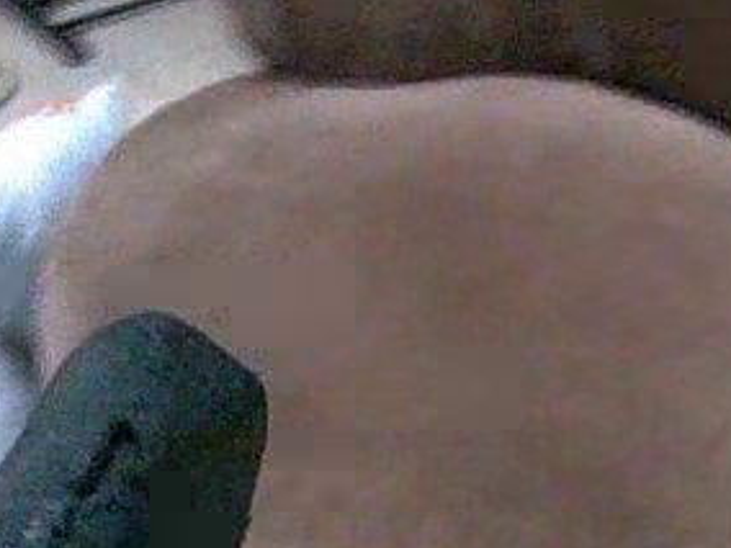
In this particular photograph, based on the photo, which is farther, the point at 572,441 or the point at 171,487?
the point at 572,441

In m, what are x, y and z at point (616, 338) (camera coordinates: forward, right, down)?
(0.569, 0.139, 0.036)

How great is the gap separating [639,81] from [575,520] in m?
0.464

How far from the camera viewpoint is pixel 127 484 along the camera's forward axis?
75 mm

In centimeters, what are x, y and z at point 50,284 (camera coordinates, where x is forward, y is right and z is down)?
(74.1, -20.7, 0.8)

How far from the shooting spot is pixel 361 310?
603 mm

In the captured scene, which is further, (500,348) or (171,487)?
(500,348)

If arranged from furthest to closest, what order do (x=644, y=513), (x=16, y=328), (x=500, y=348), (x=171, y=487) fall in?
(x=16, y=328)
(x=500, y=348)
(x=644, y=513)
(x=171, y=487)

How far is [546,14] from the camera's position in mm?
854

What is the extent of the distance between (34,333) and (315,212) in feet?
0.746

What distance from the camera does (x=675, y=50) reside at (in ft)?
2.613

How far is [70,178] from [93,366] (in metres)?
0.816

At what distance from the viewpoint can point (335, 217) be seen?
676 millimetres

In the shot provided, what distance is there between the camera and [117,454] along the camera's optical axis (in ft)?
0.252

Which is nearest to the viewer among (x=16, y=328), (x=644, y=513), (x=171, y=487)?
(x=171, y=487)

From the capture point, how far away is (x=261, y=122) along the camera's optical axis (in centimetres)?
82.4

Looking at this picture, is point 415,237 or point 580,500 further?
point 415,237

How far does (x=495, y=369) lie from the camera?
0.557m

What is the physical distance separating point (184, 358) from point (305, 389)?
47.9cm

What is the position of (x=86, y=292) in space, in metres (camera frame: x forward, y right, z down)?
(0.697, -0.173, 0.012)

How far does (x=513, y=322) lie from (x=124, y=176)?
351 mm

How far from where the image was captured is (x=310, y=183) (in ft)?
2.347

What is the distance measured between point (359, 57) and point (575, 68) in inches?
7.08
